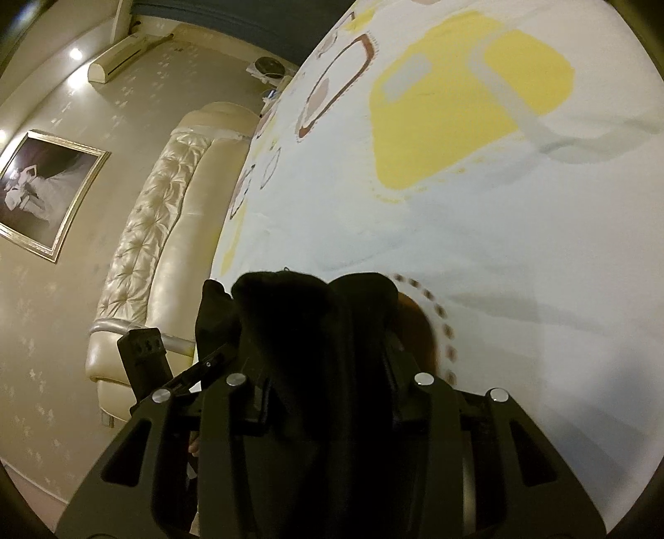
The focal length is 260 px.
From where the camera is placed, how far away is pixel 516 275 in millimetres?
82

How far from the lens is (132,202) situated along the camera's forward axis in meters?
1.18

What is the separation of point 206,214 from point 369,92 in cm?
112.9

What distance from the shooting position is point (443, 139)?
134mm

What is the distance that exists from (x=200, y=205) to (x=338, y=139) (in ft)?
3.67

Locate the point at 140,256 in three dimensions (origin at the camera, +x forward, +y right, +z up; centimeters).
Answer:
(98.4, -91.8, 5.1)

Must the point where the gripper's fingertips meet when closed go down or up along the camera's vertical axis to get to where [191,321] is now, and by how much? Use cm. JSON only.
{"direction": "down", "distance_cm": 19.9}

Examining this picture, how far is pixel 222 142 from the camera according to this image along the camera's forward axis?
1315mm

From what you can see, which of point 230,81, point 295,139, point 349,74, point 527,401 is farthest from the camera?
point 230,81

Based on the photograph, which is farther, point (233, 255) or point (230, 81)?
point (230, 81)

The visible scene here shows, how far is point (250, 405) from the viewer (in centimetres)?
6.8

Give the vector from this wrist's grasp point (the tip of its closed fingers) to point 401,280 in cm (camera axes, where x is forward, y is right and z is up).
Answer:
(0.9, 3.8, 2.9)

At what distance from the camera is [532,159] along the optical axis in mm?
80

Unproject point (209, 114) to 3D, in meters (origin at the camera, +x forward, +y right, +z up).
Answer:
(1.335, -0.805, 1.011)

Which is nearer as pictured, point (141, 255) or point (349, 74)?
point (349, 74)

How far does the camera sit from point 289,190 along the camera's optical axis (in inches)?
14.96

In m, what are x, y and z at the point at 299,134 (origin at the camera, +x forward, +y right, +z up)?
(0.454, -0.064, 0.260)

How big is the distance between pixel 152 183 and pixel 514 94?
5.136 feet

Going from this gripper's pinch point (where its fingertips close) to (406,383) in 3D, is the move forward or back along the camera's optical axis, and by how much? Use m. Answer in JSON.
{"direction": "back", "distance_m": 0.054}

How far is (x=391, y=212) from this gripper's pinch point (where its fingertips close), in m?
0.09

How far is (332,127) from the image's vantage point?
305 millimetres

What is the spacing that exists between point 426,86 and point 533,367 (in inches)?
7.95

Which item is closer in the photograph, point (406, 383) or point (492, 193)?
point (406, 383)

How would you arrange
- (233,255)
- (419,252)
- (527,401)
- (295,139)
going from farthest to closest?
(233,255) > (295,139) > (419,252) > (527,401)

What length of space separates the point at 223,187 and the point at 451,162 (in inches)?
52.59

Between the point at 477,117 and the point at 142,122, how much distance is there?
6.945ft

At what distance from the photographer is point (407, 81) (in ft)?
0.60
